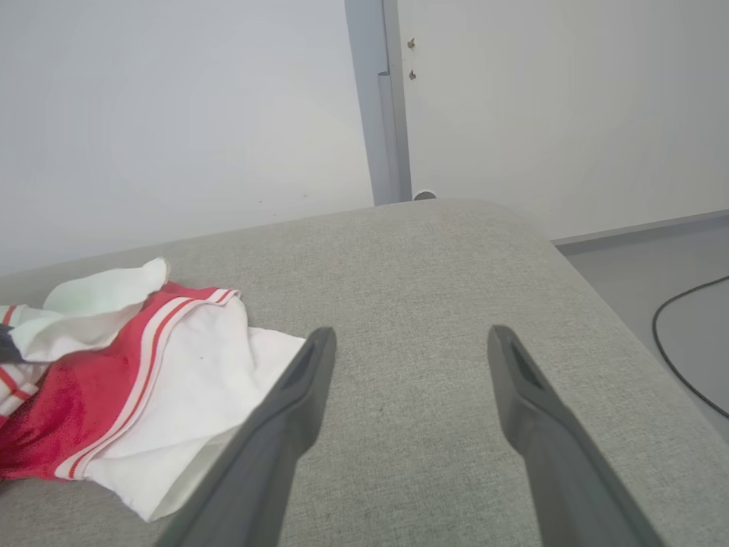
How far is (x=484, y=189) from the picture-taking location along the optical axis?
0.641 metres

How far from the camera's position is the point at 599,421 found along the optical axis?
0.194 meters

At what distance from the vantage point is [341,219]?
0.389m

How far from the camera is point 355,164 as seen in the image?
1.672ft

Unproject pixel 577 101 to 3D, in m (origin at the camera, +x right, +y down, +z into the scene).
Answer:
(0.340, -0.276, 0.562)

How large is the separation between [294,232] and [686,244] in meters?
0.962

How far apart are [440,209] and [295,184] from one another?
0.221 m

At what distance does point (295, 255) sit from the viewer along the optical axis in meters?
0.333

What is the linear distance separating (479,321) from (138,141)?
433 millimetres

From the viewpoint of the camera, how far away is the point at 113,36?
1.269 feet

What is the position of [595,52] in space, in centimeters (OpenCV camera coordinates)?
(34.5, -33.3, 51.8)

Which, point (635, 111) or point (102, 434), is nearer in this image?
point (102, 434)

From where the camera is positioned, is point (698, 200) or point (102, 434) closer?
point (102, 434)

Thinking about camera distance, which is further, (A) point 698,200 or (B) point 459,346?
(A) point 698,200

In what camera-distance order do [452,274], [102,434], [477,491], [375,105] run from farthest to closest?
[375,105] → [452,274] → [102,434] → [477,491]

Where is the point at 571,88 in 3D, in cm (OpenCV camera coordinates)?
(32.2, -28.9, 54.8)

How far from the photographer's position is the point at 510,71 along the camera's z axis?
52.1 centimetres

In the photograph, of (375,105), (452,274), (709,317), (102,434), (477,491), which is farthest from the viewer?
(709,317)

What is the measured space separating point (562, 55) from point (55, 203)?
0.704 m

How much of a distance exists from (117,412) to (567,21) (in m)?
0.662

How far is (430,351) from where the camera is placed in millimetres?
238

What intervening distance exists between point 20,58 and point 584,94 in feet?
2.353

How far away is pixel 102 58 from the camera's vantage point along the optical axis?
0.396 metres
